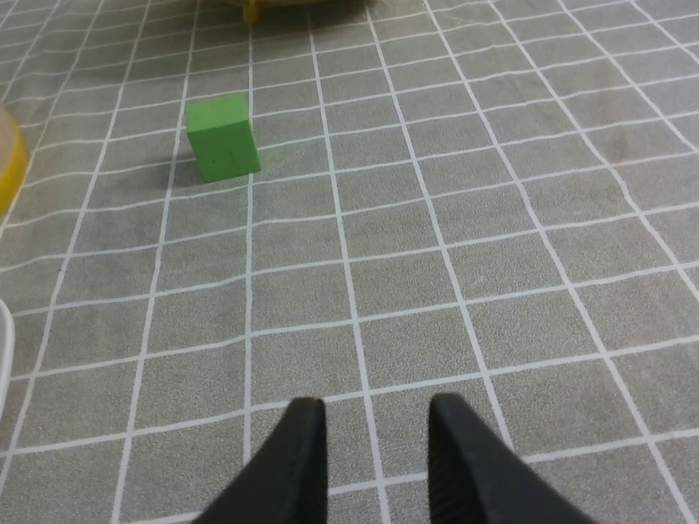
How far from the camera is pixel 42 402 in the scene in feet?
0.94

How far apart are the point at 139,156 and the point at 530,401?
0.30 m

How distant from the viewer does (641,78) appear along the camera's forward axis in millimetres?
425

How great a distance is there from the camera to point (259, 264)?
1.105 ft

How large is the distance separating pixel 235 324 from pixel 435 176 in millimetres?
146

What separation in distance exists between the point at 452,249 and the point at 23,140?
0.32 meters

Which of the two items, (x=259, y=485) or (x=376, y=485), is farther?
(x=376, y=485)

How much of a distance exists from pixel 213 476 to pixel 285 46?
0.38m

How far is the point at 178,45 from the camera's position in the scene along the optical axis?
21.91 inches

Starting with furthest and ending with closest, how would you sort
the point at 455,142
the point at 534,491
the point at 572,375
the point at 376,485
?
the point at 455,142 → the point at 572,375 → the point at 376,485 → the point at 534,491

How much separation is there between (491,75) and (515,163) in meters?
0.11

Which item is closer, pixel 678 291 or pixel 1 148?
pixel 678 291

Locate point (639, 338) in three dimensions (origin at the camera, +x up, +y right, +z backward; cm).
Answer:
(-3.2, 12.0, -27.3)

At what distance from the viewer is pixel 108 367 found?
0.30 metres

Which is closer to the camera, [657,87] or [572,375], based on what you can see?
[572,375]

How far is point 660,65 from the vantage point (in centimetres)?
43.4

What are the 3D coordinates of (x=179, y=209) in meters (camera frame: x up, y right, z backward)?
(0.031, -0.098, -0.383)

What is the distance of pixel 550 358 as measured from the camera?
271mm

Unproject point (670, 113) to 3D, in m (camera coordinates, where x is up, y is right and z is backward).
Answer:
(0.088, 0.189, -0.392)

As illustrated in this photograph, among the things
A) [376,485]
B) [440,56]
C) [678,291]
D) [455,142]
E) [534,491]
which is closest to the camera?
[534,491]

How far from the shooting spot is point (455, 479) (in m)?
0.09

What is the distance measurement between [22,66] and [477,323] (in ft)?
1.54

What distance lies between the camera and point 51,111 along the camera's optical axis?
49.4 centimetres
